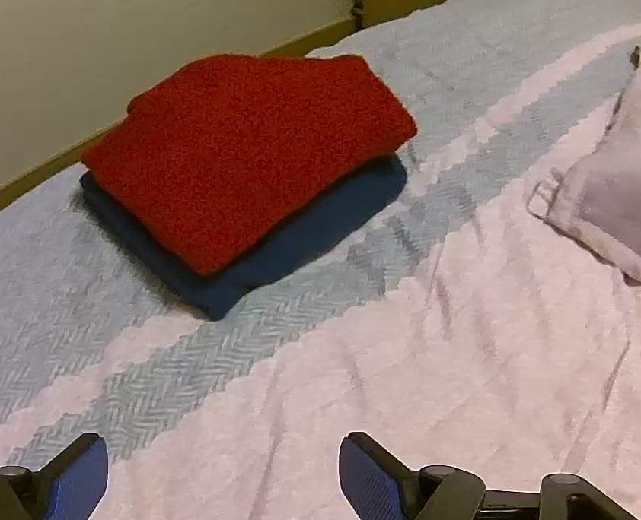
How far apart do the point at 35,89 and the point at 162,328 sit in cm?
113.3

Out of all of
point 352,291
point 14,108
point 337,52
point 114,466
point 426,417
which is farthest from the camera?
point 14,108

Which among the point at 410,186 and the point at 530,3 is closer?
the point at 410,186

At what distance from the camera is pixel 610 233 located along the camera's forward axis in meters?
0.563

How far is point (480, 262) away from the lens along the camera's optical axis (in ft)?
1.841

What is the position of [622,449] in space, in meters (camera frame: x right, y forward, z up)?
(0.282, 0.445, -0.161)

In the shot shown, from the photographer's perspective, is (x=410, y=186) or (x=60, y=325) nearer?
(x=60, y=325)

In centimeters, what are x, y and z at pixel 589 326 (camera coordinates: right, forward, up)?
(27.3, 52.4, -6.0)

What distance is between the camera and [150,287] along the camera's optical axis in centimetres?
50.5

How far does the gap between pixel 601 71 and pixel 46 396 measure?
0.836 metres

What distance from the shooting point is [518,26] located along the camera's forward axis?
0.797 m

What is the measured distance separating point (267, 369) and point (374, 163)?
24.3cm

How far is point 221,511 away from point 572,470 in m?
0.301

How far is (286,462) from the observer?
415 mm

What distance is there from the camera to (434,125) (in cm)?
67.6

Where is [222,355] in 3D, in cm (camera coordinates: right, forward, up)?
(-8.1, 46.5, -8.0)

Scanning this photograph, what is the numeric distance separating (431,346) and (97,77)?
127.7 cm

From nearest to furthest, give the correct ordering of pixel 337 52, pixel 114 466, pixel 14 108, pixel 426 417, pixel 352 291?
pixel 114 466 < pixel 426 417 < pixel 352 291 < pixel 337 52 < pixel 14 108

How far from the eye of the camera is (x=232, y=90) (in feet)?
1.816

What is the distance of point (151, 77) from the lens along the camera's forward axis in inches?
60.61

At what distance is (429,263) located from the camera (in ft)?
1.844

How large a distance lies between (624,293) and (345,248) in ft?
1.007
